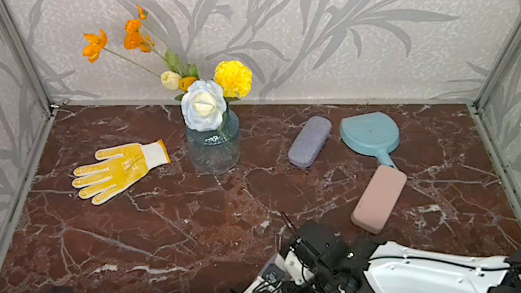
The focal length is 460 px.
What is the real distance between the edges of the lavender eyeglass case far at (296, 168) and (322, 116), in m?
0.158
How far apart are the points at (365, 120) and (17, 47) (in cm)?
87.9
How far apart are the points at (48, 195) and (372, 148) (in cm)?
77.6
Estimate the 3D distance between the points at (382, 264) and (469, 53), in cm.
78.3
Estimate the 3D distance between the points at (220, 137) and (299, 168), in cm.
21.5
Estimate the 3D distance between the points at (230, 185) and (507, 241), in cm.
61.2
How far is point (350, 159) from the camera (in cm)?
111.8
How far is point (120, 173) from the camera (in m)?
1.084
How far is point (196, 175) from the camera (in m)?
1.089
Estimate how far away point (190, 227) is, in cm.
99.7
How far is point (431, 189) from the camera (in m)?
1.058
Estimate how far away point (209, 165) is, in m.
1.101
